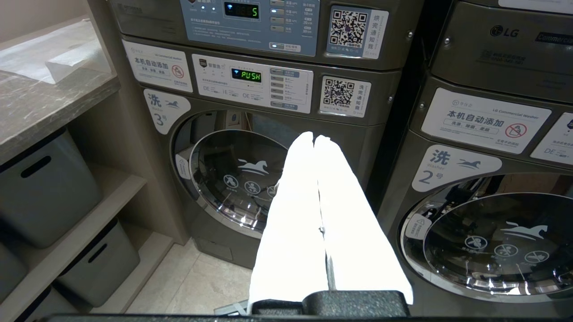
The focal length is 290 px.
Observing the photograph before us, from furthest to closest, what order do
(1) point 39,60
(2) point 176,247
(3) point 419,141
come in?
(2) point 176,247
(1) point 39,60
(3) point 419,141

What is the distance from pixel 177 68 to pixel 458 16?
57.7 centimetres

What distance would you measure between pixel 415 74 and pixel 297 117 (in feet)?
0.872

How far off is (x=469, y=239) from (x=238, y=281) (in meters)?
0.892

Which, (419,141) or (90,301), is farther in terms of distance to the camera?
(90,301)

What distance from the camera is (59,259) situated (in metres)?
0.874

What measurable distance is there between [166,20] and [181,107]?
0.219 meters

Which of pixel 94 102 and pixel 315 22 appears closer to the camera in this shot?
pixel 315 22

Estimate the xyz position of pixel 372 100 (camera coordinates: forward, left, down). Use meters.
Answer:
(0.618, -0.183, -0.133)

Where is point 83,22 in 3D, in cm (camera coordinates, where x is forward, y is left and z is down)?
(102.1, 69.9, -49.3)

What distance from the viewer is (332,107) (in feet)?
2.127

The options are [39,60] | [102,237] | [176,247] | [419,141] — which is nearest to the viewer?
[419,141]

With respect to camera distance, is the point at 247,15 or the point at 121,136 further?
the point at 121,136

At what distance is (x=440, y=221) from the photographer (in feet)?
2.546

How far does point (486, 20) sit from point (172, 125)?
0.745m

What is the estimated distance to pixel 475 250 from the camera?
31.98 inches

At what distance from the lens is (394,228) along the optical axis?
0.851 metres

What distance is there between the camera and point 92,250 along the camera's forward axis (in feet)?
3.286

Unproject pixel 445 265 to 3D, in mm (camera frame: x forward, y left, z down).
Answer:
(882, -484, 307)

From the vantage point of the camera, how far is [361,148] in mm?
709

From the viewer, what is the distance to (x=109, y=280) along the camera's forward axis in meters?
1.112

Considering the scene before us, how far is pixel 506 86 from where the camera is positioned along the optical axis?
508 millimetres
